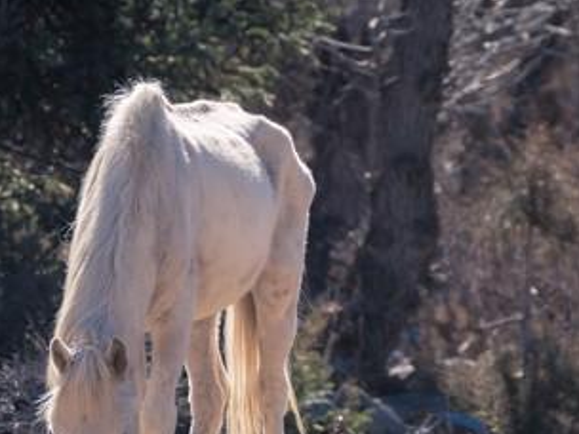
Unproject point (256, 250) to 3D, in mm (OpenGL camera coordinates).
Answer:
(-161, -161, -18625)

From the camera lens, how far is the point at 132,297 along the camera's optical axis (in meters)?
16.1

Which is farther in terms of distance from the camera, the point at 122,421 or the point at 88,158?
the point at 88,158

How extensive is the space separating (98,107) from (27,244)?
1078 mm

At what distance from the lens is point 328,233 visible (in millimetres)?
34750

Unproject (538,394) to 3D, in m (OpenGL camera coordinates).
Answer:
(1.81, -1.30, -28.11)

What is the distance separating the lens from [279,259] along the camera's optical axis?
19483mm

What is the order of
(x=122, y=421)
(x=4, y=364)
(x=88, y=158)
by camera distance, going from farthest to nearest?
(x=88, y=158) → (x=4, y=364) → (x=122, y=421)

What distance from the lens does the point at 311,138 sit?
36.0 meters

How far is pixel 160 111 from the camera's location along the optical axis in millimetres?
17102

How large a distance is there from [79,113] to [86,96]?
0.47 ft

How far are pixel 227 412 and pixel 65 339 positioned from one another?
150 inches

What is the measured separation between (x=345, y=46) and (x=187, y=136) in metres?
15.0

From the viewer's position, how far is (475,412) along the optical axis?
29.1 metres

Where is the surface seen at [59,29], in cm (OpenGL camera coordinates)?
(-158, 129, -2665)

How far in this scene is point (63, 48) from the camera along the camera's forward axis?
2650 cm

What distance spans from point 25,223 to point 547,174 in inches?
329

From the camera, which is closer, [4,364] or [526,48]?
[4,364]

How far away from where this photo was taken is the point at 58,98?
26.5 meters

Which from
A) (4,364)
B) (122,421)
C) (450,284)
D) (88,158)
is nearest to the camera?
(122,421)

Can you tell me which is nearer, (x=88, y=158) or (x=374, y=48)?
(x=88, y=158)

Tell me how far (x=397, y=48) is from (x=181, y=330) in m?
15.7

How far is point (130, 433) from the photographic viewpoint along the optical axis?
615 inches
